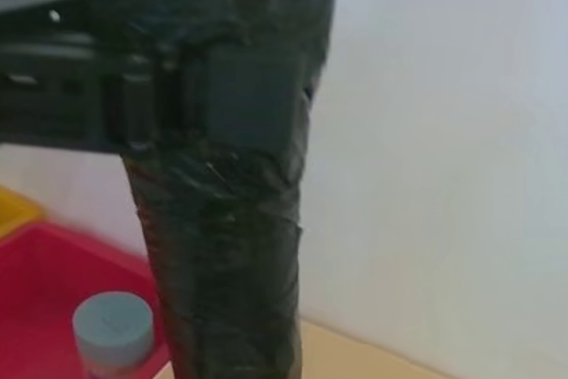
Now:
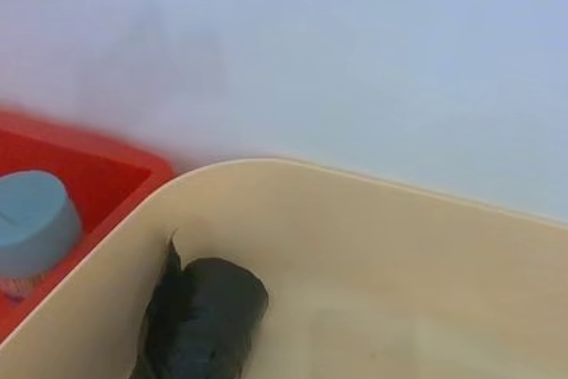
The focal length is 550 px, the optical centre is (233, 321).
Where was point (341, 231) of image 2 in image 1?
[327, 366]
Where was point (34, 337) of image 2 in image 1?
out of view
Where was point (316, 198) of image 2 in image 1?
[315, 343]
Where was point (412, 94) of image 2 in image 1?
[386, 296]
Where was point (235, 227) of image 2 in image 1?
hidden
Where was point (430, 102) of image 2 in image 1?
[396, 303]
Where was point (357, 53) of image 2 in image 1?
[356, 267]
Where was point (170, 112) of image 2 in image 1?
hidden
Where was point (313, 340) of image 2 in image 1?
out of view
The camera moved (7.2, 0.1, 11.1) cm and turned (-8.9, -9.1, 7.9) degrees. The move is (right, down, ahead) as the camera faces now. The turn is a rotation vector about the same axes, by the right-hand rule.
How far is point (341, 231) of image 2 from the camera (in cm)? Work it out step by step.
Same point in image 1: (327, 366)
Lens distortion: small
Without the rotation = (327, 366) rotated by (8.9, 9.1, -7.9) degrees = (420, 260)
Parallax in x = 420 - 341 = 79 px
Pixels from centre = 420 - 233 = 187 px
Depth = (focal length · move right - pixels from centre · move ahead) / parallax = (550 · 7.2 - 187 · 11.1) / 79 = (3960 - 2075.7) / 79 = 1884.3 / 79 = 23.9 cm
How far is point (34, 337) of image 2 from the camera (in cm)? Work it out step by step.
Same point in image 1: out of view, so can't triangulate
Depth by eye ≈ 21.0 cm
